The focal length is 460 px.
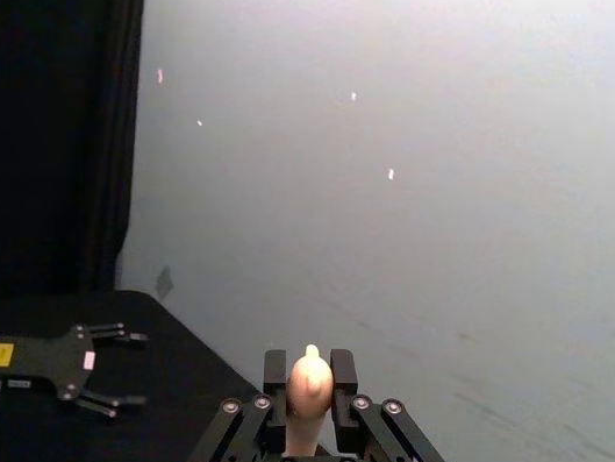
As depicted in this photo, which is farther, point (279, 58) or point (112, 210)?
point (112, 210)

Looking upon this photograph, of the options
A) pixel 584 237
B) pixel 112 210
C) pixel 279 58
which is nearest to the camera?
pixel 584 237

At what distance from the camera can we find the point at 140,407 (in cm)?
42.5

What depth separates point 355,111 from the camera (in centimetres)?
55.9

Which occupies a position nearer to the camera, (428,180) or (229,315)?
(428,180)

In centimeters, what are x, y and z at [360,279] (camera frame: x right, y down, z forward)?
(6.4, 5.8, 55.7)

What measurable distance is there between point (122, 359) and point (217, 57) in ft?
1.697

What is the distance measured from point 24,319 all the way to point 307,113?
57.8cm

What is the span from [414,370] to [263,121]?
0.407 m

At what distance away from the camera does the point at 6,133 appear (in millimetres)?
871

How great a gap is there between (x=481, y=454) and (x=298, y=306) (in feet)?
0.921

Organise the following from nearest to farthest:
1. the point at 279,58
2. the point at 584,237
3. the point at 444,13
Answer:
the point at 584,237 → the point at 444,13 → the point at 279,58

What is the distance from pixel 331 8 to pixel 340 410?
559mm

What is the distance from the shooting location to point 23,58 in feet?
2.823

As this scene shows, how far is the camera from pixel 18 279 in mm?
949

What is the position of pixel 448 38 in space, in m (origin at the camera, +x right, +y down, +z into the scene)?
(0.144, -0.197, 0.470)

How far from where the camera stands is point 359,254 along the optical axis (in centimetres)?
55.8

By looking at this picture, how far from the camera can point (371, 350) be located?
54.6cm

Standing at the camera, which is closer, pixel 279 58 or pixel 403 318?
pixel 403 318

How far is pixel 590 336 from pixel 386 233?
0.717 ft

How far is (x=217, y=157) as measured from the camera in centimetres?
77.3

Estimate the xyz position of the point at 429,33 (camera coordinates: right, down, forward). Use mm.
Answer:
(129, -210, 485)

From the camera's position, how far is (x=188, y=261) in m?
0.842
